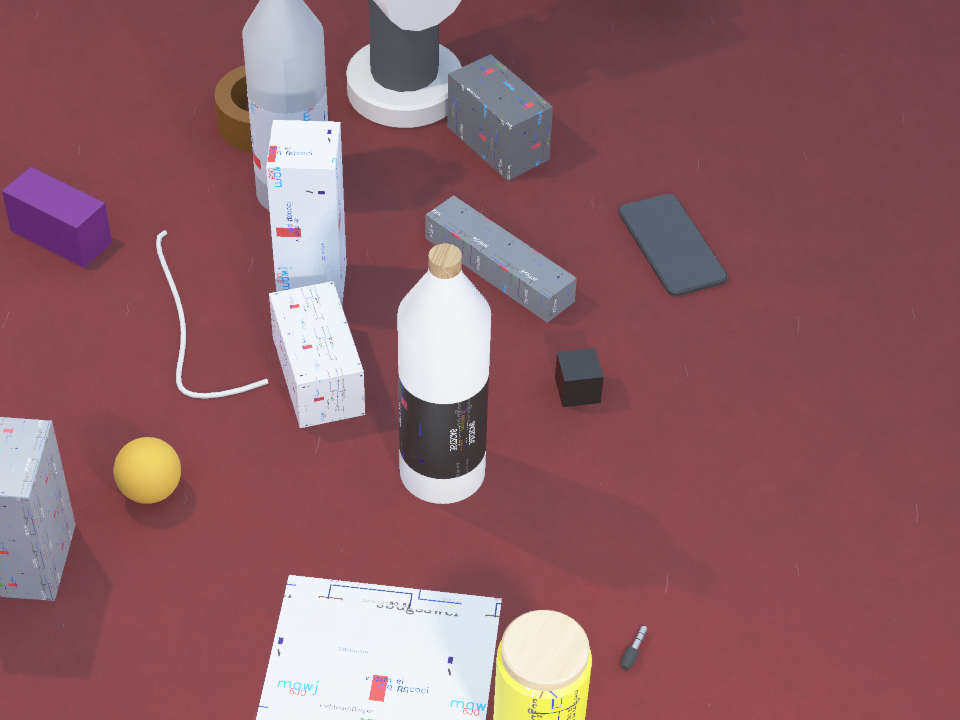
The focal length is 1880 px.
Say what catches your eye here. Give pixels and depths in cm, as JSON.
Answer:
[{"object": "jar", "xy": [542, 669], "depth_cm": 159.9}, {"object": "box", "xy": [502, 258], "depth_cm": 209.1}]

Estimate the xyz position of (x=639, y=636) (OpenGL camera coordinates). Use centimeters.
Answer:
(15.2, -26.4, -179.5)

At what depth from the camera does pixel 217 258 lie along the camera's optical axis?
2.14 m

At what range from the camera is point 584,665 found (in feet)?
5.27

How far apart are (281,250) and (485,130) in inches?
13.28

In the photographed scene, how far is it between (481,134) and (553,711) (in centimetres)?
84.1

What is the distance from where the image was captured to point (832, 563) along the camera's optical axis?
1.87m

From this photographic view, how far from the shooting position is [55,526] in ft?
5.91

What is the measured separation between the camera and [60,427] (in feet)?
6.44

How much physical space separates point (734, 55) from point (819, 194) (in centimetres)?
26.9

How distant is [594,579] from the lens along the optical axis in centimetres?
185.0

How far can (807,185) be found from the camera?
7.352ft

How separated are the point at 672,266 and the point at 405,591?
1.747 ft

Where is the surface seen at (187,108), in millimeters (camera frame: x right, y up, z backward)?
(-359, 309, -2309)

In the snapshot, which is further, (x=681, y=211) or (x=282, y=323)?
(x=681, y=211)

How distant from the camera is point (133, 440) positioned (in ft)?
6.17

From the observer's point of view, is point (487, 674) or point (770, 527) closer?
point (487, 674)

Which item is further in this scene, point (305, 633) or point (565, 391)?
point (565, 391)
